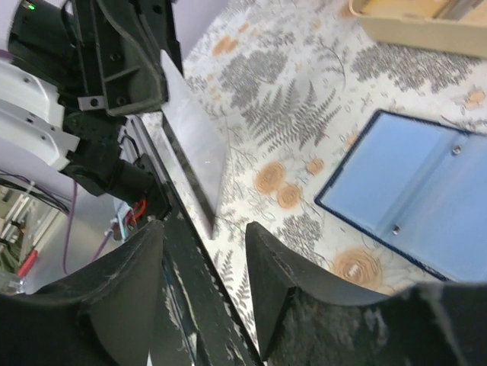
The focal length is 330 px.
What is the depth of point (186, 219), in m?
0.45
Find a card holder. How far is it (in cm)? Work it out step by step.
Location: (424, 187)
Edges: (400, 253), (472, 133)
Size in pixels = √((472 - 400)² + (253 - 133)²) = 140 px
Actual size ≈ 9.9 cm
Distance from the camera = focal length × actual size / size in pixels = 330 × 9.9 / 140 = 23.3 cm
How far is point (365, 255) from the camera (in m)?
0.26
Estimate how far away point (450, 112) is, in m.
0.26
